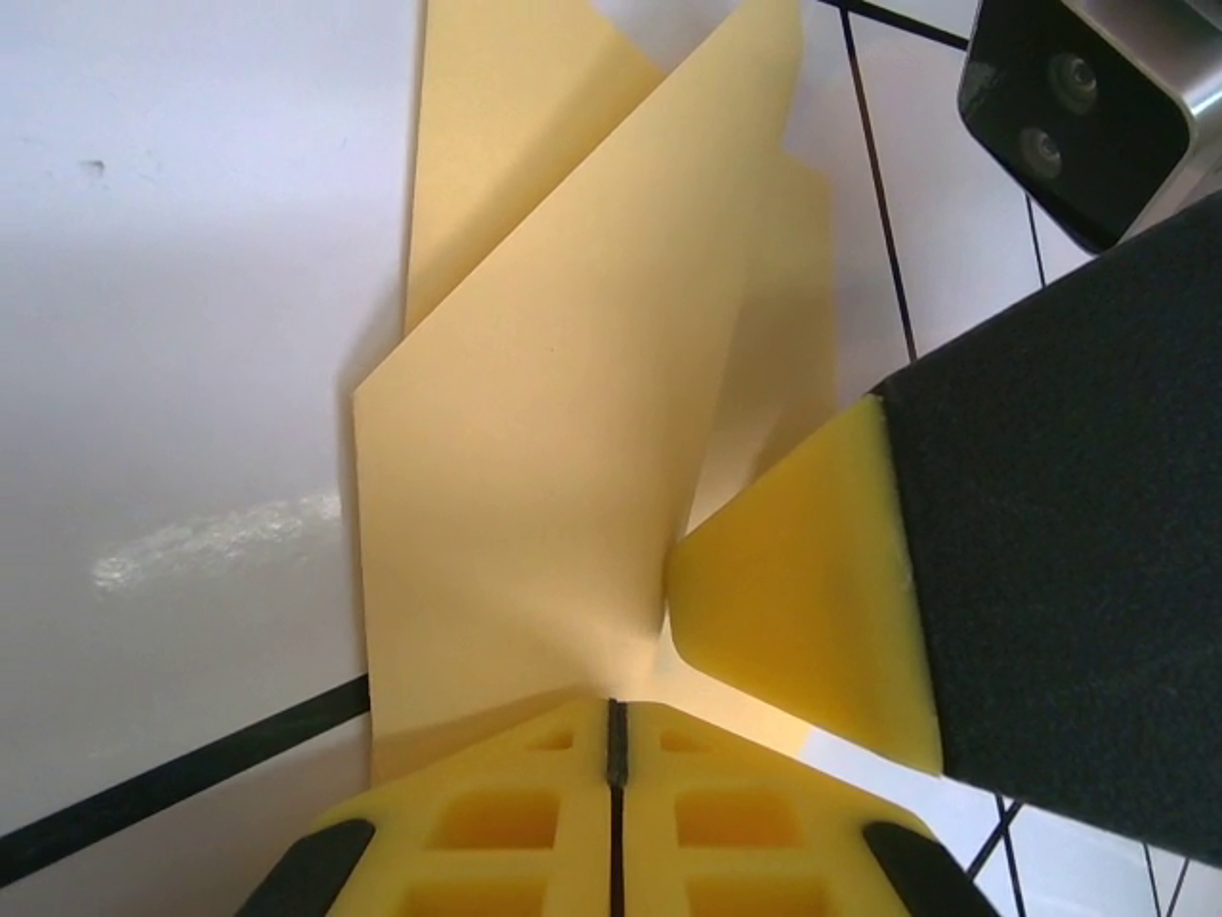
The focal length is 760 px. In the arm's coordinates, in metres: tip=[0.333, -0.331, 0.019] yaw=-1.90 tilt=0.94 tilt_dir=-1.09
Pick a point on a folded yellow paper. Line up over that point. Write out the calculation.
Folded yellow paper: at (552, 442)
Spot straight below the gripper: (618, 738)
Gap right in the picture ≈ -0.005 m
Gap up in the picture ≈ 0.037 m
Picture right, in the arm's axes = (cos(yaw), sin(yaw)) = (cos(-1.90), sin(-1.90)) = (-0.323, -0.946)
Picture up, in the arm's axes = (-sin(yaw), cos(yaw)) = (0.946, -0.323)
Move = gap right × picture right + gap up × picture up = -0.005 × (-0.323, -0.946) + 0.037 × (0.946, -0.323) = (0.037, -0.007) m
Goal = tip + move = (0.333, -0.331) + (0.037, -0.007) = (0.370, -0.338) m
Length of the move = √(0.037² + (-0.007)²) = 0.038 m
Lined up before the move (within 0.02 m)? 0.038 ≥ 0.02, so no
